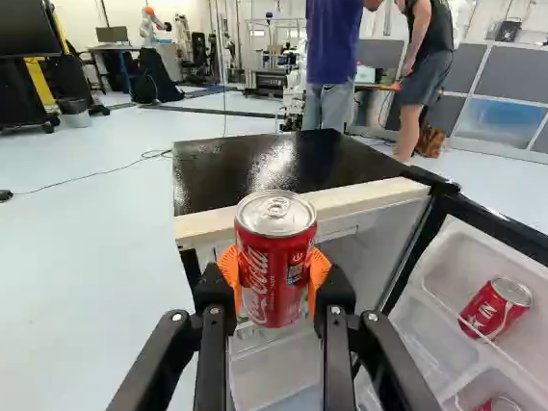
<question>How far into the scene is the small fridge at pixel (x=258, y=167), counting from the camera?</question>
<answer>47.8 cm</answer>
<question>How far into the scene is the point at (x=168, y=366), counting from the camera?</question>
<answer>10.2 cm</answer>
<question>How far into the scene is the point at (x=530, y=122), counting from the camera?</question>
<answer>267.1 cm</answer>
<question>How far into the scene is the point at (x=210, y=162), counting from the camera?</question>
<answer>50.4 cm</answer>
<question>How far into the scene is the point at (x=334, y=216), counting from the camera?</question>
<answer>36.1 cm</answer>
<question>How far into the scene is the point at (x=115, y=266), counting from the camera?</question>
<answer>124.1 cm</answer>
